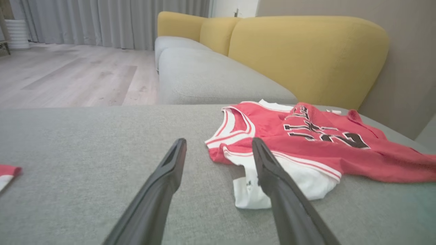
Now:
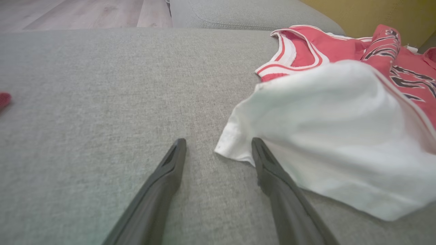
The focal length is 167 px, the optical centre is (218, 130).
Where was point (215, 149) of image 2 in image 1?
hidden
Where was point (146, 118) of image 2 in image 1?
[112, 184]
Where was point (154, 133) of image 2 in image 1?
[115, 195]
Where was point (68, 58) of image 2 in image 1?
[65, 138]
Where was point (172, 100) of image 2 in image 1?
[132, 170]
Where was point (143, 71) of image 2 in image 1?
[117, 148]
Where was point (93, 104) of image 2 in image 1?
[78, 174]
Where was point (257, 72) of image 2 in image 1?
[198, 146]
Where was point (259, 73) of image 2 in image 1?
[199, 147]
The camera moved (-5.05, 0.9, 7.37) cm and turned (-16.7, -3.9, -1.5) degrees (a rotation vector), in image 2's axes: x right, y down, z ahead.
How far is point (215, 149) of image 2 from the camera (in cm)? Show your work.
In image 1: hidden, so can't triangulate
Estimated depth ≈ 10.3 cm
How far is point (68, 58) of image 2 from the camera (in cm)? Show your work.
In image 1: (65, 138)
Lens distortion: too large to triangulate
Estimated depth ≈ 15.5 cm
